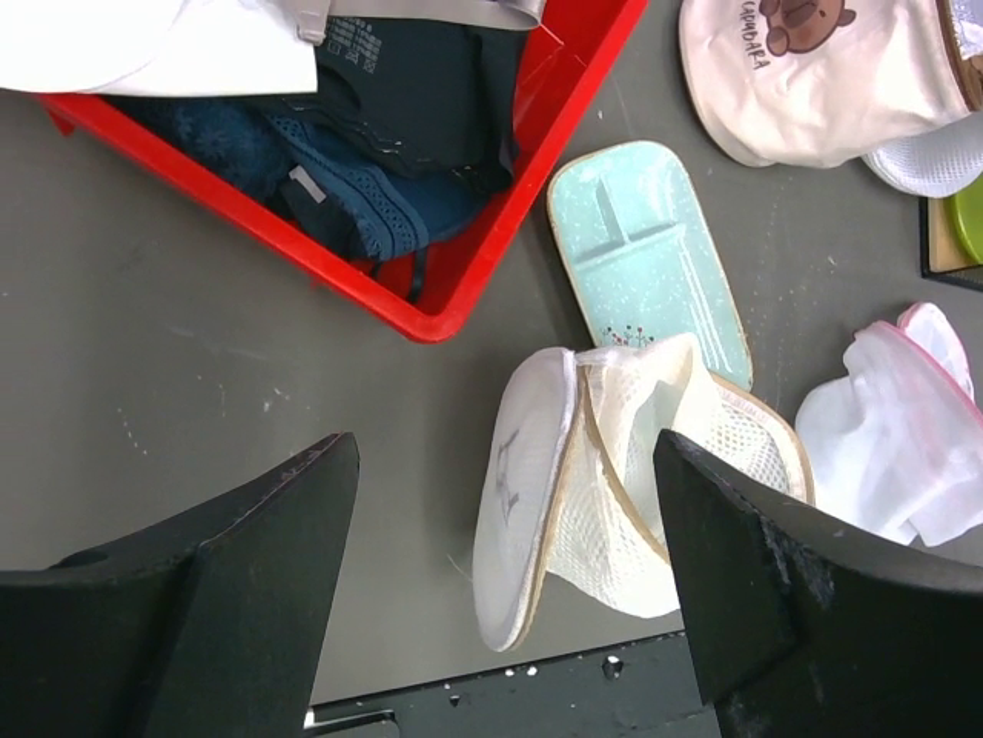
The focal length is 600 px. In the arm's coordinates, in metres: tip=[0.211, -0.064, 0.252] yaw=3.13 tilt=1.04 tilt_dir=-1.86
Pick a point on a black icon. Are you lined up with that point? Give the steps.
Black icon: at (515, 495)
Going straight down, the gripper lands at: (340, 440)
Gap right in the picture ≈ 0.060 m
Gap up in the picture ≈ -0.025 m
Picture right, in the arm's axes = (cos(yaw), sin(yaw)) = (cos(3.13), sin(3.13)) = (-1.000, 0.012)
Picture up, in the arm's axes = (-sin(yaw), cos(yaw)) = (-0.012, -1.000)
Move = gap right · picture right + gap up · picture up = 0.060 · (-1.000, 0.012) + (-0.025) · (-0.012, -1.000) = (-0.060, 0.026) m
Goal = tip + move = (0.211, -0.064) + (-0.060, 0.026) = (0.151, -0.038) m
Length of the move = √((-0.060)² + 0.026²) = 0.065 m
Lined up (within 0.02 m)? 0.065 ≥ 0.02, so no
